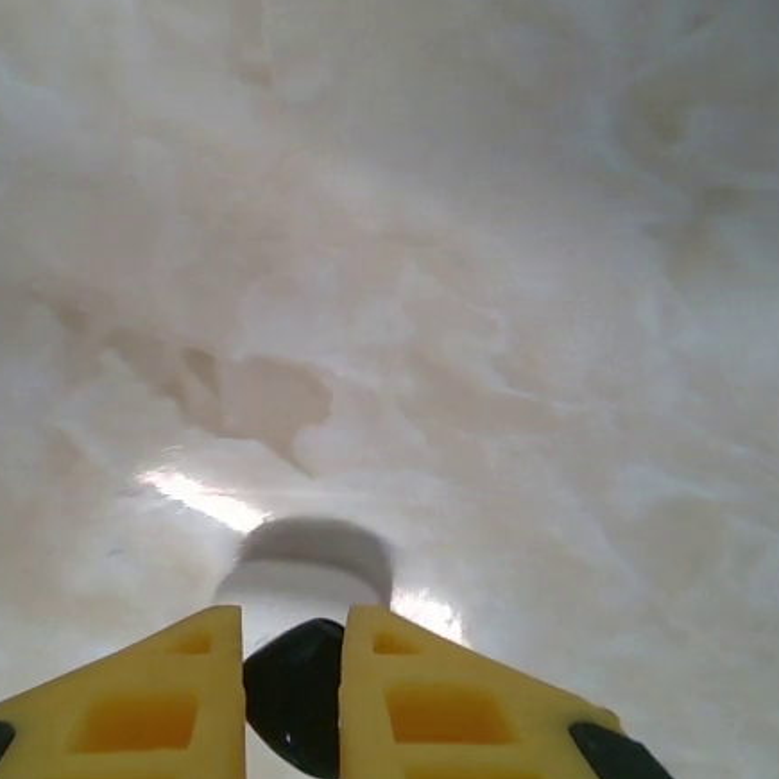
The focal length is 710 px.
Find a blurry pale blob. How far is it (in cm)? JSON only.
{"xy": [308, 566], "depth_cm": 18.8}
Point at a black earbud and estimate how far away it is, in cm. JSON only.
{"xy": [294, 704], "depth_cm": 9.0}
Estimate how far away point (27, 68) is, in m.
0.17
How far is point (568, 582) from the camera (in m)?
0.18
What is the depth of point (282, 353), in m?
0.17
